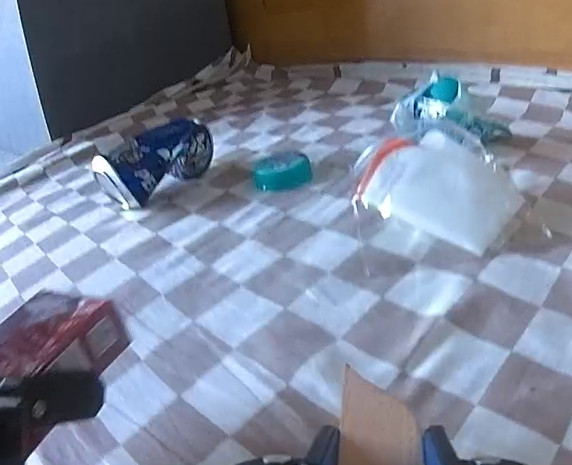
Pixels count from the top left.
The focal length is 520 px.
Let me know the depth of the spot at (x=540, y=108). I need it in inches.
Around 19.2 inches

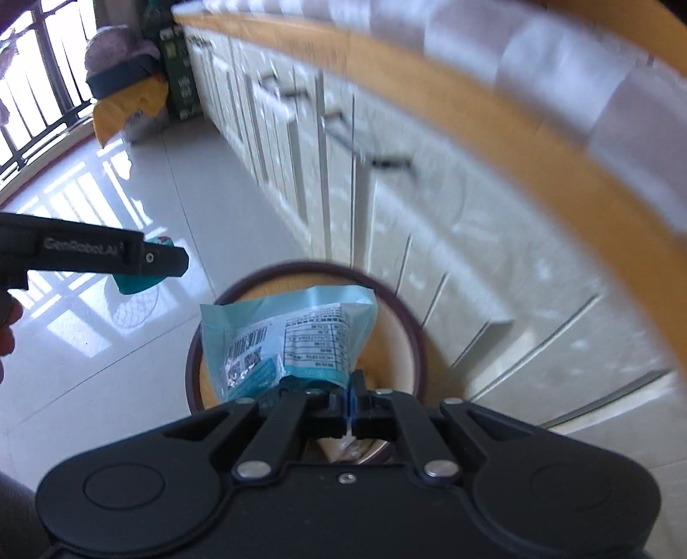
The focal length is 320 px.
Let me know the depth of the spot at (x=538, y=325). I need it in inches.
Around 7.0 inches

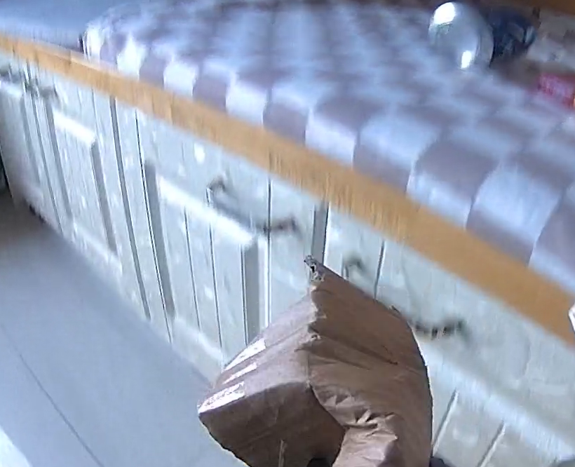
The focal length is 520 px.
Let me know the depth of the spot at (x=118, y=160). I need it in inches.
Around 26.1 inches

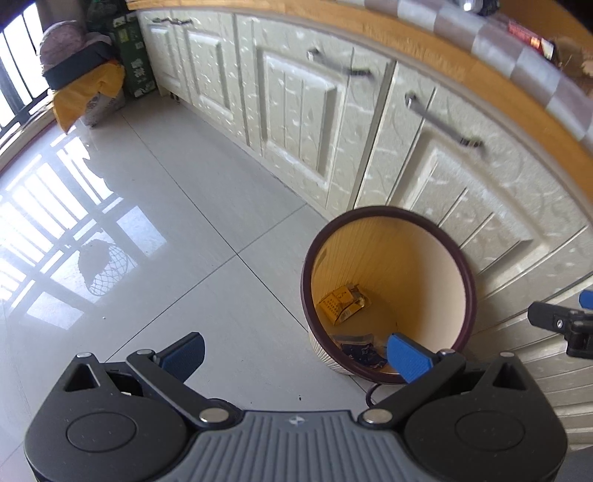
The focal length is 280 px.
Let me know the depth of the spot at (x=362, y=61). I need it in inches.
Around 10.9 inches

